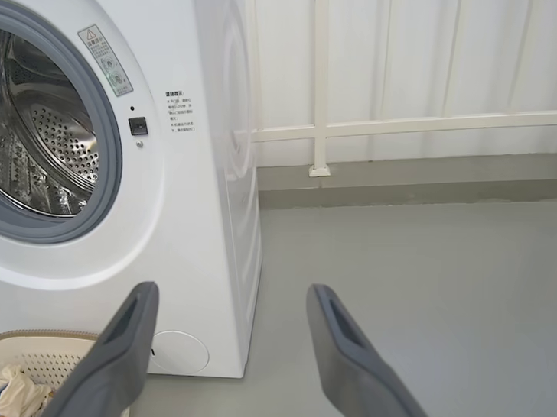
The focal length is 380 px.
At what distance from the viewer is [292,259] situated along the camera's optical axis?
0.981 meters

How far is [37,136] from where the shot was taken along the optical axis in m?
0.684

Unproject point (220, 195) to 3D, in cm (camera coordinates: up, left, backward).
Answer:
(1.7, 7.3, -47.9)

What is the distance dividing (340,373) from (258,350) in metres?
0.653

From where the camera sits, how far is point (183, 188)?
46.7 centimetres

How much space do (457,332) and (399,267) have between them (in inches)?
8.81

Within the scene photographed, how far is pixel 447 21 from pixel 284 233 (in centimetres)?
75.6

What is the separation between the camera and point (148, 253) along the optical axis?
51.0 cm

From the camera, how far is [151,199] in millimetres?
494

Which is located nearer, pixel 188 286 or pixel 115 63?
pixel 115 63

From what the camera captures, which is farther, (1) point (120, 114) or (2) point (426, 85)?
(2) point (426, 85)

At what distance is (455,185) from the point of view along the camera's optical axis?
1215mm

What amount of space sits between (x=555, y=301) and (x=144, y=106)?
829 millimetres

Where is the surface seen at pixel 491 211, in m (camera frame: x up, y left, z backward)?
(-0.010, -0.590, -1.149)

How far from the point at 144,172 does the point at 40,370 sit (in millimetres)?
418

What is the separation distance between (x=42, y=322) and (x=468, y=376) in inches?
27.66

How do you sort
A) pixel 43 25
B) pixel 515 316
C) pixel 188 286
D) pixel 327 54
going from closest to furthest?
pixel 43 25 → pixel 188 286 → pixel 515 316 → pixel 327 54

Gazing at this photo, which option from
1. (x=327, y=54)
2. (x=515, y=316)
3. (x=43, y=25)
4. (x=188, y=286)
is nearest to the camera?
(x=43, y=25)

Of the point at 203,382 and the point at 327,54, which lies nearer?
the point at 203,382

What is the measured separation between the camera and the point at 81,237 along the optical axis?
0.531m

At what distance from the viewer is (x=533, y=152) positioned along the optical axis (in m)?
1.385

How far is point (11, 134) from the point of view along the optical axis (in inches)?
25.28

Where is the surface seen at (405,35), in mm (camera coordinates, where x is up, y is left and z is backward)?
(502, -365, -1187)
